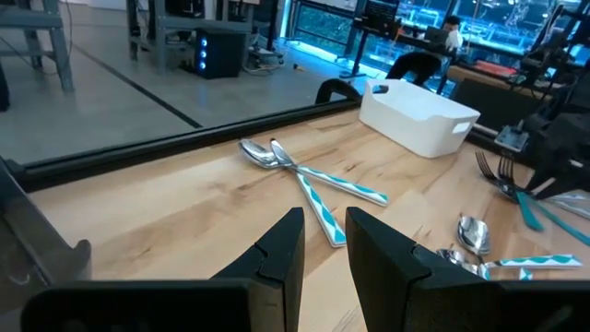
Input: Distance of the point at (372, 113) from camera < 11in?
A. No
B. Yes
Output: A. No
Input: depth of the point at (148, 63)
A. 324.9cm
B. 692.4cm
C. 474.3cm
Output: A. 324.9cm
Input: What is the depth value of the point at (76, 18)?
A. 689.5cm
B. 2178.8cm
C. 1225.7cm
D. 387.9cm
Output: D. 387.9cm
